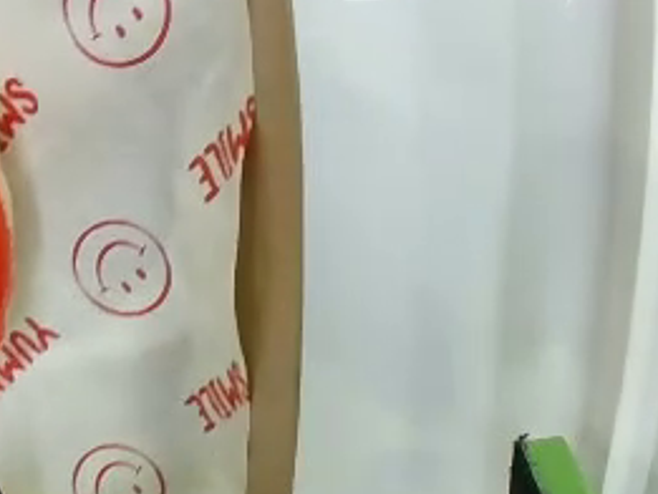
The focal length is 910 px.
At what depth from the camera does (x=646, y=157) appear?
0.442 ft

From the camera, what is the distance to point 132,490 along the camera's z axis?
0.17 meters

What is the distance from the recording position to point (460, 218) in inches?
5.90

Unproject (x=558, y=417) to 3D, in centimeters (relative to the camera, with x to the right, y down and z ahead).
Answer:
(4.2, 3.1, 16.1)

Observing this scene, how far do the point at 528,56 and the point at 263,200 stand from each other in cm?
4.8

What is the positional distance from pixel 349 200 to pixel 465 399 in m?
0.04

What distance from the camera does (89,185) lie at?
0.475 ft

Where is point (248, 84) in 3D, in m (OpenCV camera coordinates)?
(-0.012, -0.025, 0.138)

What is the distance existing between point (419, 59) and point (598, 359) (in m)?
0.06

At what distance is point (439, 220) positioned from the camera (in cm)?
15.0

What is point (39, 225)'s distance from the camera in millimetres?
147

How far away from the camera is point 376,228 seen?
0.493ft

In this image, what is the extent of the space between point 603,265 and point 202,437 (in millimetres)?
76

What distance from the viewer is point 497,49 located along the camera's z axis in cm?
14.0

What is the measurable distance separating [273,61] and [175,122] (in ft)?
0.07

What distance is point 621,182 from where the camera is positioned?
14.1 centimetres

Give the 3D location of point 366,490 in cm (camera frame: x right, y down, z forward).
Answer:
(0.8, 4.5, 16.6)

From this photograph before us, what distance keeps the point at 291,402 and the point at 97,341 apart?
0.04 metres
